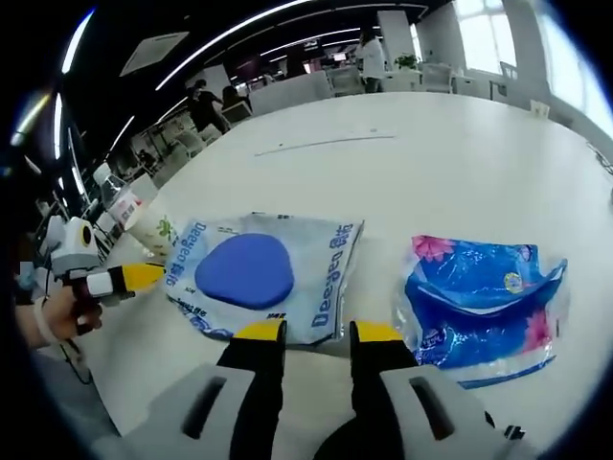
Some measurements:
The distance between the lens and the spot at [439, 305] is 9.0cm.
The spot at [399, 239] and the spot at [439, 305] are 7.9cm apart.
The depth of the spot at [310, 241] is 17.5cm.
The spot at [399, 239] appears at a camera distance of 16.2cm.
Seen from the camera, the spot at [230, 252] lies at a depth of 18.8cm.
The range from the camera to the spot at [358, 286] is 14.3cm.
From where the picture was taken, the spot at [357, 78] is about 217.8cm away.
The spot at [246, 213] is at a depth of 25.3cm.
